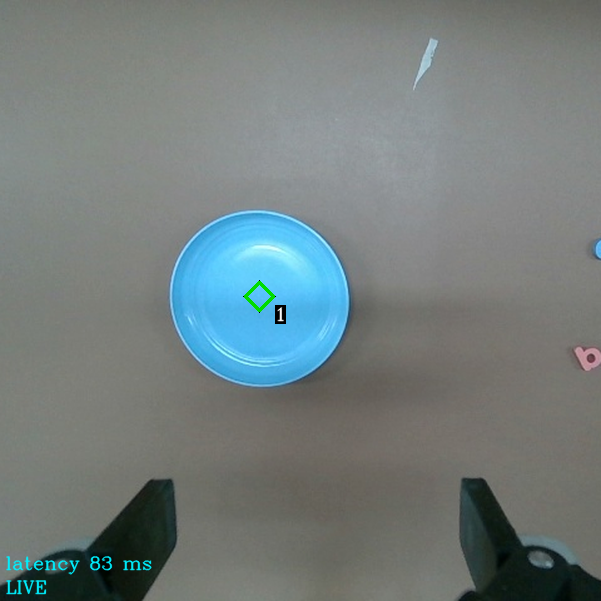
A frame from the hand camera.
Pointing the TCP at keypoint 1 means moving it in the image up.
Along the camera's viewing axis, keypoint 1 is 55.0 centimeters out.
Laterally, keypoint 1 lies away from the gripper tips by 9.2 centimeters to the left.
